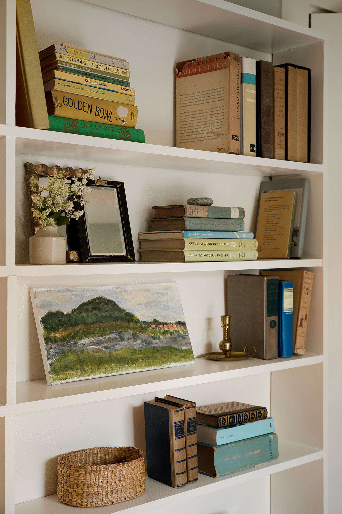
Camera distance of the tan hardcover book near x=198, y=243? A rough figure will do. Write numbers in words.
Six feet

Say the depth of the woven basket near x=100, y=476. A rough figure will do. Write numbers in words.
Five feet

Which is the closer of the two, the brown leather book near x=298, y=112 or the green book with discourse title near x=95, y=129?
The green book with discourse title

I need the actual distance from the light blue book near x=236, y=455 to the brown leather book near x=298, y=112, not the on-screen one. A rough figure will do. Write numbers in words.
Three feet

Let me know whether the dark grey hardcover book near x=165, y=443 is farther from the camera than 10 feet. Write 1 for yes and 0 for no.
0

Depth to the spot at pixel x=252, y=345, please. A rough figure will do. Write numbers in words.
Six feet

